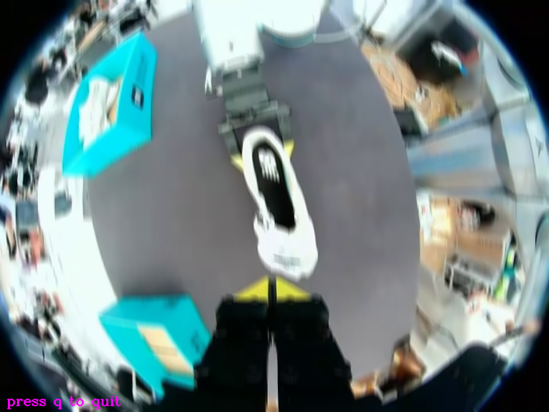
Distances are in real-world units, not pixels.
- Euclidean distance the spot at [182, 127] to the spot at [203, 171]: 0.132 meters
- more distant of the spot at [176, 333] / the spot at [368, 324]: the spot at [368, 324]
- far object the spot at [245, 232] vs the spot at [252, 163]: the spot at [245, 232]
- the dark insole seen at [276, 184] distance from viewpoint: 0.337 meters
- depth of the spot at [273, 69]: 0.360 meters
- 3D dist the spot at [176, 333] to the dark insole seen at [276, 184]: 0.376 meters
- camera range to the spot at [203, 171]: 0.373 meters
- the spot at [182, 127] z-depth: 0.366 meters
